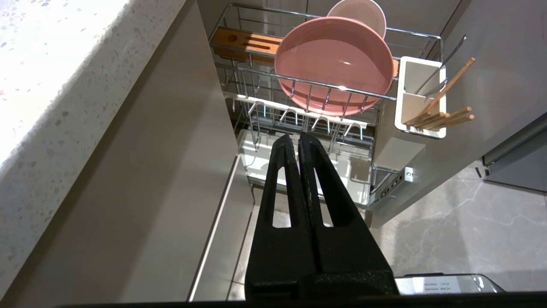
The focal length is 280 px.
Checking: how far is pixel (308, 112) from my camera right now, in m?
0.589 m
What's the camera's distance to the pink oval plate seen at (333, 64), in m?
0.492 m
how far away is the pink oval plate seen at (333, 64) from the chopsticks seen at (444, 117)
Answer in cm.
19.9 cm
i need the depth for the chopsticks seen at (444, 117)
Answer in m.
0.394 m
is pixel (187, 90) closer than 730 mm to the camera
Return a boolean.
true
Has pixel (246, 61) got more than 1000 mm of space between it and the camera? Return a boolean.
false
